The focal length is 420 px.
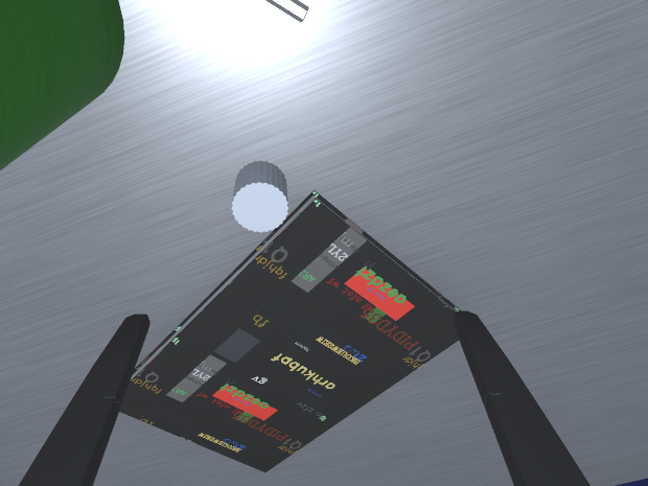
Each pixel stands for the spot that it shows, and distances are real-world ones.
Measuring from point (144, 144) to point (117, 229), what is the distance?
4.8 centimetres

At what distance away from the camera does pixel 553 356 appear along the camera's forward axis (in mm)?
292

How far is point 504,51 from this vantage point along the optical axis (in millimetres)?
180

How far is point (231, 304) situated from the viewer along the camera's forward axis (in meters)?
0.23

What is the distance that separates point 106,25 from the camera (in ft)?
0.46

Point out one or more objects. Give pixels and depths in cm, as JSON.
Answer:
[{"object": "cap", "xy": [260, 197], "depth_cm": 17.7}, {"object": "book", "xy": [292, 342], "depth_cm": 24.5}]

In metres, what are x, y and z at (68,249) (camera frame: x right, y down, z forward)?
(-0.130, 0.003, 0.207)

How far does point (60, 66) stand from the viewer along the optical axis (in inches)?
4.29

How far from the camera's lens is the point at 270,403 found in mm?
274

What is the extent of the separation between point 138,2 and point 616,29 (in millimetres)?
190

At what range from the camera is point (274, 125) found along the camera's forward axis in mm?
185

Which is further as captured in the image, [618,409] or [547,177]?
[618,409]

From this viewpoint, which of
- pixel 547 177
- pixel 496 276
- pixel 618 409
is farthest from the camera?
pixel 618 409

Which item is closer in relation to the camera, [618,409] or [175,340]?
[175,340]

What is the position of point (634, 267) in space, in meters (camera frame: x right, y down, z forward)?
(0.178, 0.014, 0.254)

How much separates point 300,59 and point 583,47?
0.388ft

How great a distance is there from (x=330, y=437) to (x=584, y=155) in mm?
247

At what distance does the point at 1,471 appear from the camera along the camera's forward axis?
0.30 meters
